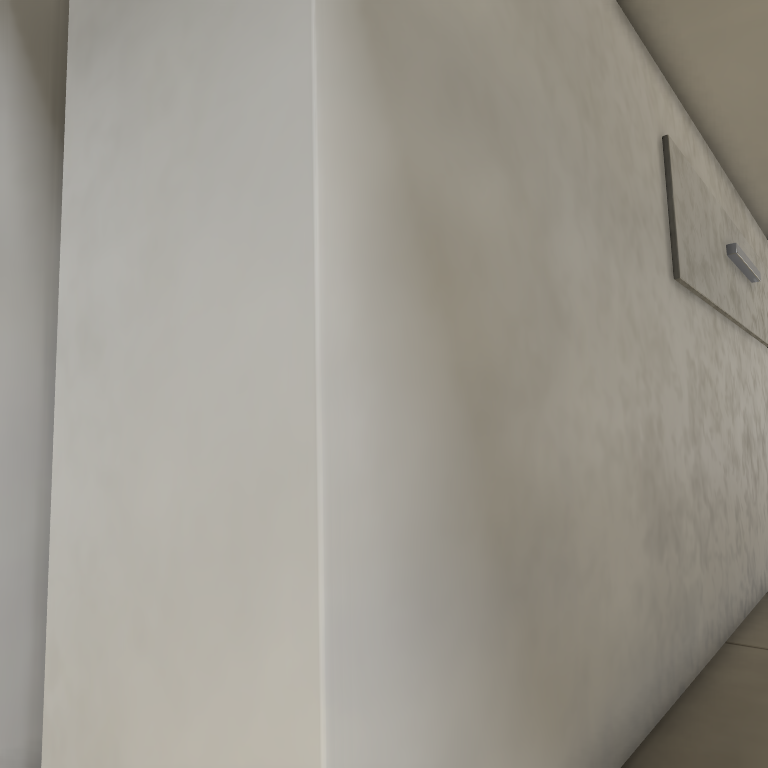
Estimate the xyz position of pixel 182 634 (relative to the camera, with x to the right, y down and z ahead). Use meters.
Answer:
(-0.102, 0.127, 0.305)

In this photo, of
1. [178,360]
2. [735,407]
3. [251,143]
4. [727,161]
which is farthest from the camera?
[727,161]

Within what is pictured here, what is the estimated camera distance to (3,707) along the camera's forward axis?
0.430 m

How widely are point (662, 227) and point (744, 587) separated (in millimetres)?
535

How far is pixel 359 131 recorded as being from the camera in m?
0.291

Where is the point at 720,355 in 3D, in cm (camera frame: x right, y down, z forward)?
(49.4, -4.2, 88.5)

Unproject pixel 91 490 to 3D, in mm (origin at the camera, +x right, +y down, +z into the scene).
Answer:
(-185, 67, 381)

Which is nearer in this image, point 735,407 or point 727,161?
point 735,407

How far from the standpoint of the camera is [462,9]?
0.381 meters

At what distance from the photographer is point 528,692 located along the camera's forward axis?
14.35 inches

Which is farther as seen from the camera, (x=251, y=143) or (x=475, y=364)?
(x=475, y=364)

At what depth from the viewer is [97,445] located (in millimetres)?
380

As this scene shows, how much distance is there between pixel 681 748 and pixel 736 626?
0.385 m

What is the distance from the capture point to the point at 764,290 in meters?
1.233

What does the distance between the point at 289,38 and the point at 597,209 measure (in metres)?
0.346

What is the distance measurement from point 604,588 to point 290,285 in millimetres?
356

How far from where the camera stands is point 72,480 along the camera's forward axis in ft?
1.310

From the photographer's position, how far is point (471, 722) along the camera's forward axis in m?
0.316

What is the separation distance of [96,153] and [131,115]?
48 millimetres

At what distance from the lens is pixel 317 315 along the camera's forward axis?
25.8 cm

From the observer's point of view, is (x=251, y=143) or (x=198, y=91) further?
(x=198, y=91)

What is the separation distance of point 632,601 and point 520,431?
23.5cm

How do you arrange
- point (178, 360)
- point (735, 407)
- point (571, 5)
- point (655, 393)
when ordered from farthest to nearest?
point (735, 407), point (655, 393), point (571, 5), point (178, 360)
